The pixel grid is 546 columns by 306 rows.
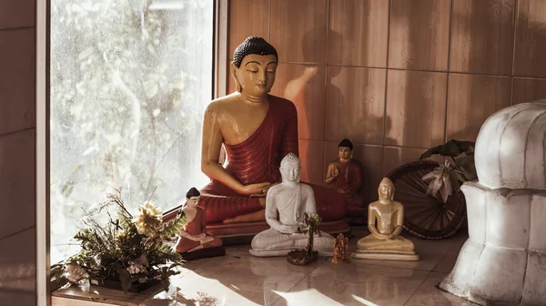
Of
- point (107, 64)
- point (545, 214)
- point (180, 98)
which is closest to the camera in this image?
point (545, 214)

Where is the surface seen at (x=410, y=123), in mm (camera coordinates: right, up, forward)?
(1065, 229, 7000)

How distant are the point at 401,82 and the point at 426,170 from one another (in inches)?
29.1

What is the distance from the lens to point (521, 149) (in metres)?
4.89

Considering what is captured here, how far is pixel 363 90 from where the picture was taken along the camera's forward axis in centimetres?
708

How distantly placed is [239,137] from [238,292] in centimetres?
164

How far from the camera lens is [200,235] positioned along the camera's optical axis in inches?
230

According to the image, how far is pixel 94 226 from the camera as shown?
5.37 metres

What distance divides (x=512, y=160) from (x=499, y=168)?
0.31 feet

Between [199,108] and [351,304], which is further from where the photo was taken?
[199,108]

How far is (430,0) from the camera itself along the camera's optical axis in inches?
269

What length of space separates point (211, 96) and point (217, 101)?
2.78 ft

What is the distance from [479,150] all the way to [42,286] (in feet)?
8.40

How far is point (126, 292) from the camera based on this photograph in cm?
508

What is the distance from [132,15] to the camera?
6.09 meters

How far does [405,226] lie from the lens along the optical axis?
6.50 m

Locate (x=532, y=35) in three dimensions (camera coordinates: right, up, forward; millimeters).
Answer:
(1901, 862, 6629)

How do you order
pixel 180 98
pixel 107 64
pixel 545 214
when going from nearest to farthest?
pixel 545 214 → pixel 107 64 → pixel 180 98

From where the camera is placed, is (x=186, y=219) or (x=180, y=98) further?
(x=180, y=98)

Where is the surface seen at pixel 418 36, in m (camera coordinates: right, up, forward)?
(1.11, 0.88, 6.91)

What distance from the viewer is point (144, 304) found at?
4.97 metres

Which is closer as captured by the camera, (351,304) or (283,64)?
(351,304)

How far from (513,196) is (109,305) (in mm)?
2304
